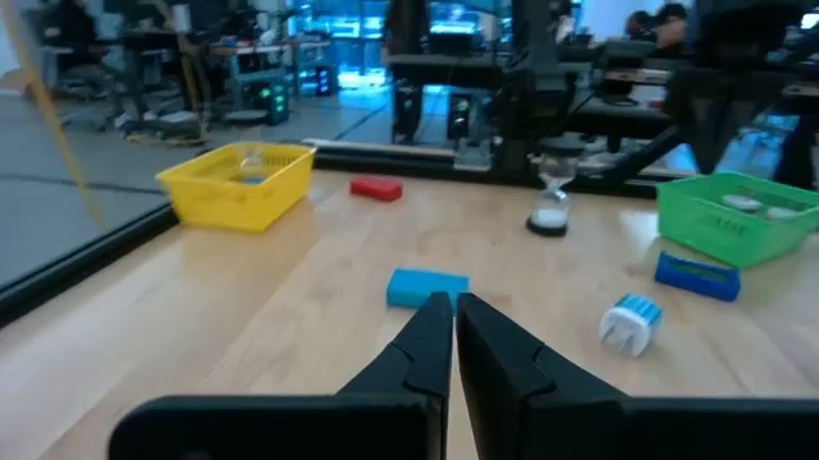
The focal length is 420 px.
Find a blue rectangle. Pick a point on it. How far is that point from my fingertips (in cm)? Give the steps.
Where the fingertips would meet: pixel (451, 306), depth ~ 11.0 cm
Blue rectangle: pixel (413, 283), depth ~ 32.5 cm
Ahead = object depth - fingertip depth = 32.5 - 11.0 = 21.5 cm
Right of the fingertips ~ -0.9 cm
Down from the fingertips ~ 1.9 cm
Total distance = sqrt(ahead**2 + right**2 + down**2) = sqrt(21.5**2 + (-0.9)**2 + 1.9**2) = 21.6 cm
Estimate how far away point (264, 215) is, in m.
0.421
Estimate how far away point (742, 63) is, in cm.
31.7
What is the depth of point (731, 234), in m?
0.388
